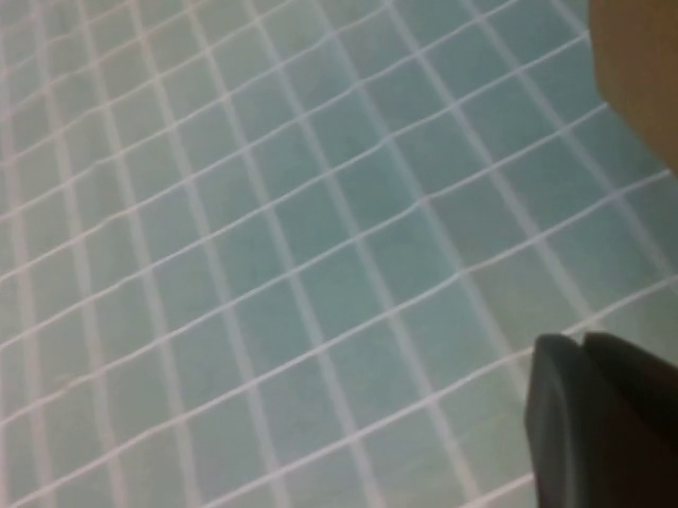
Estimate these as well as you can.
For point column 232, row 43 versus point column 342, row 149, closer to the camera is point column 342, row 149.
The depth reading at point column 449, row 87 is 38.0 cm.
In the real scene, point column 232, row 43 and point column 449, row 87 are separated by 16.3 cm, point to point.
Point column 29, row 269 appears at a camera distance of 41.2 cm.
